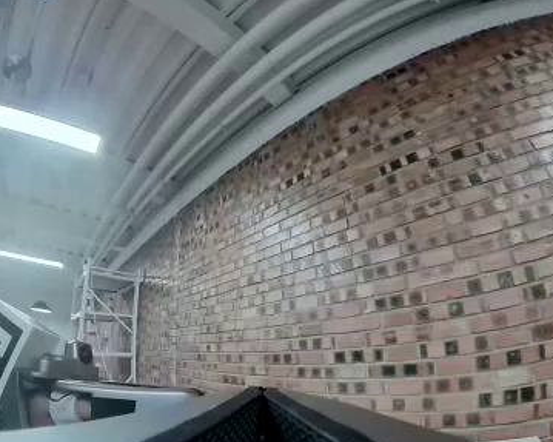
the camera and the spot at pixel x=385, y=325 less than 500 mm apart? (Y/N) N.
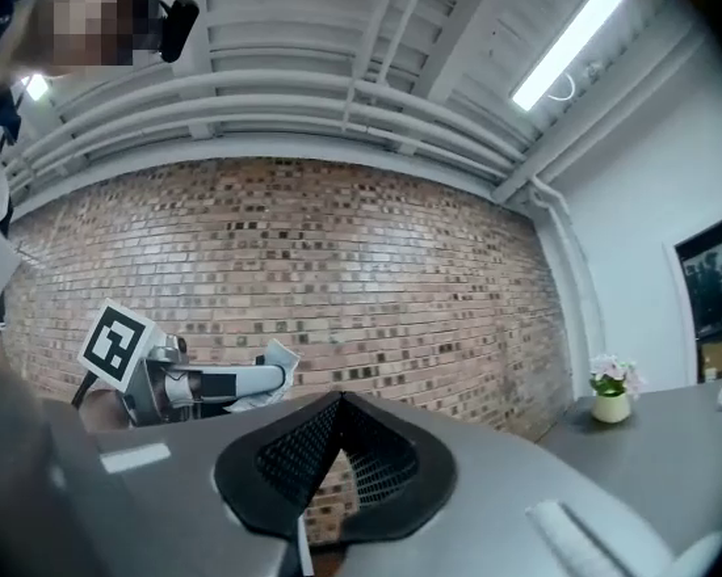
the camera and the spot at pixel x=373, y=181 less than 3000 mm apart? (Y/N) Y.
